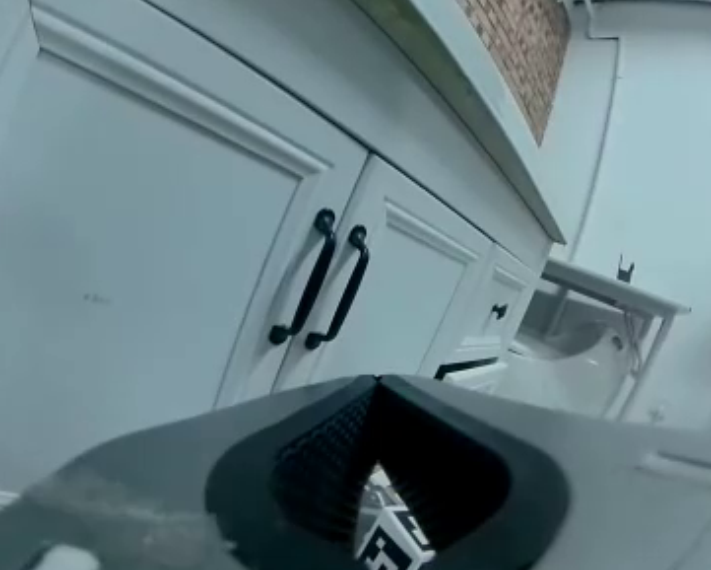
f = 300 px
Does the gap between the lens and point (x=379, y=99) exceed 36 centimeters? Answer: Nope
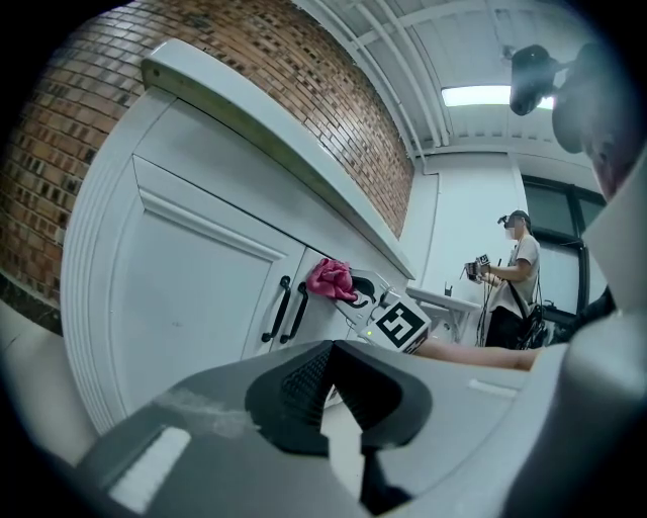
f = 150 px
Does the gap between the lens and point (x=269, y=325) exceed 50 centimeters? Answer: Nope
